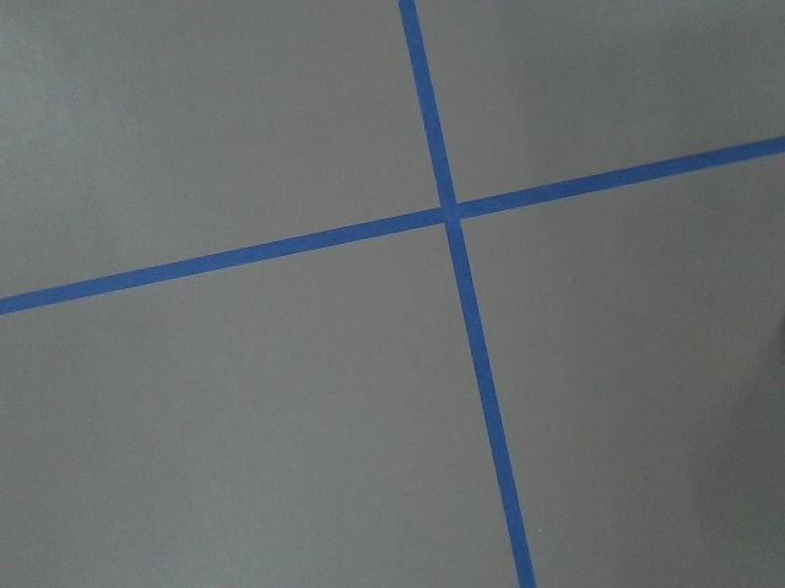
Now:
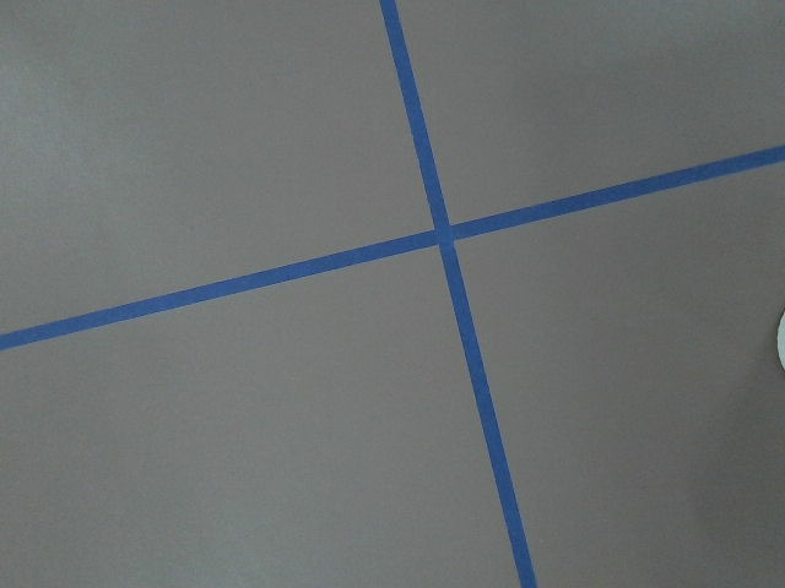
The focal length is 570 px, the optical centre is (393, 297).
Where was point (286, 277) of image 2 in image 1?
[285, 251]
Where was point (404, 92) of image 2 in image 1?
[413, 64]
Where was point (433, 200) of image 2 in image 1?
[440, 177]
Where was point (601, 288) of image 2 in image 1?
[609, 273]
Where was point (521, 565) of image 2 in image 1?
[519, 554]
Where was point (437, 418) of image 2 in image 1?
[437, 401]
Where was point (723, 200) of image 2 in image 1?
[734, 187]
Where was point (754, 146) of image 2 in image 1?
[767, 134]
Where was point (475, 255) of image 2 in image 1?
[481, 234]
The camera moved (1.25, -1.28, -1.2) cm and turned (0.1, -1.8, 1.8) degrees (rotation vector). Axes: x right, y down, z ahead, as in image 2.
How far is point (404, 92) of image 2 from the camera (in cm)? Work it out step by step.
Match in image 1: (413, 64)
Lens distortion: small
With the camera's turn undone = (413, 64) rotated by (-0.1, 1.8, -1.8) degrees = (424, 64)
Shift in y = 64 - 92 = -28 px
Pixels from centre = 64 - 297 = -233 px
Depth = (focal length × move down - pixels from centre × move ahead) / shift = (570 × (-1.28) - (-233) × (-1.2)) / (-28) = (-729.6 - 279.6) / (-28) = -1009.2 / (-28) = 36.0 cm
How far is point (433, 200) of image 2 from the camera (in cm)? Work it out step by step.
Match in image 1: (440, 177)
Lens distortion: small
With the camera's turn undone = (440, 177) rotated by (-0.1, 1.8, -1.8) degrees = (454, 176)
Shift in y = 176 - 200 = -24 px
Pixels from centre = 176 - 297 = -121 px
Depth = (focal length × move down - pixels from centre × move ahead) / shift = (570 × (-1.28) - (-121) × (-1.2)) / (-24) = (-729.6 - 145.2) / (-24) = -874.8 / (-24) = 36.4 cm
